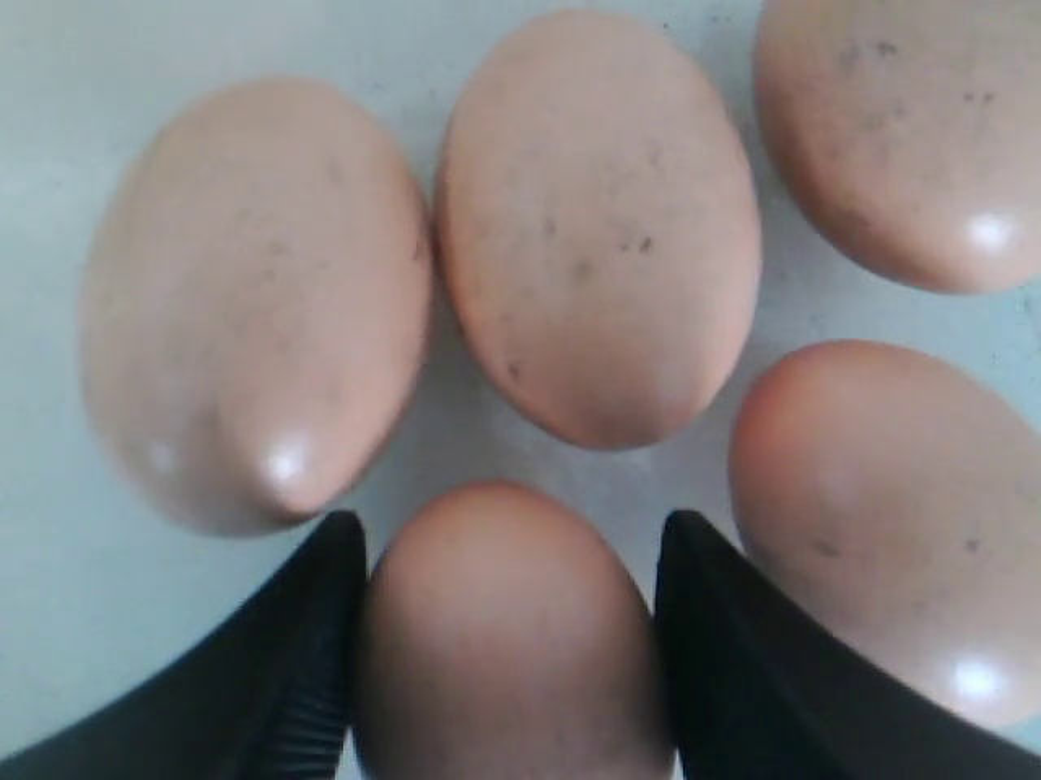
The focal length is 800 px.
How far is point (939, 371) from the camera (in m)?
0.10
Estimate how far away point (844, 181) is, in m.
0.11
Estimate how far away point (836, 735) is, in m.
0.07
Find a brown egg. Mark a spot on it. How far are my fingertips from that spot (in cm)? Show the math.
Where the fingertips would meet: pixel (514, 568), depth ≈ 12.0 cm
Brown egg: pixel (254, 304), depth ≈ 7.8 cm
Forward = object depth - fingertip depth = 7.8 - 12.0 = -4.2 cm
Right of the fingertips ≈ -2.5 cm
Down from the fingertips ≈ -3.7 cm
Total distance = √(forward² + right² + down²) = √((-4.2)² + (-2.5)² + (-3.7)²) = 6.1 cm
